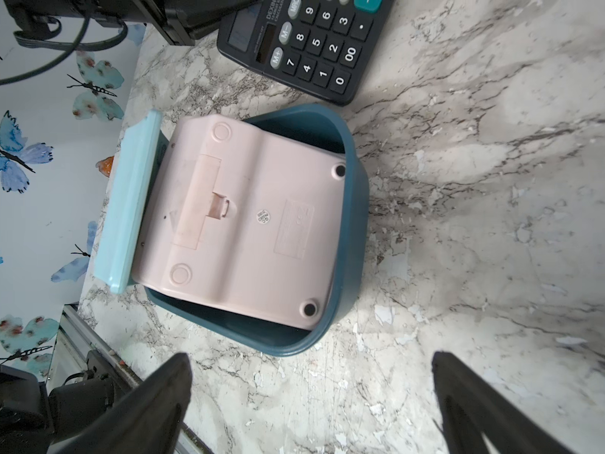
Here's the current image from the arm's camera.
* **point 36,109 distance to camera (centimeters):** 51.3
* **depth reading for point 4,426 (centimeters):** 27.2
* **point 57,272 depth from viewpoint (centimeters):** 56.1
* **further back: point 64,412 or point 443,288:** point 64,412
* **point 72,292 depth value (centimeters):** 58.5
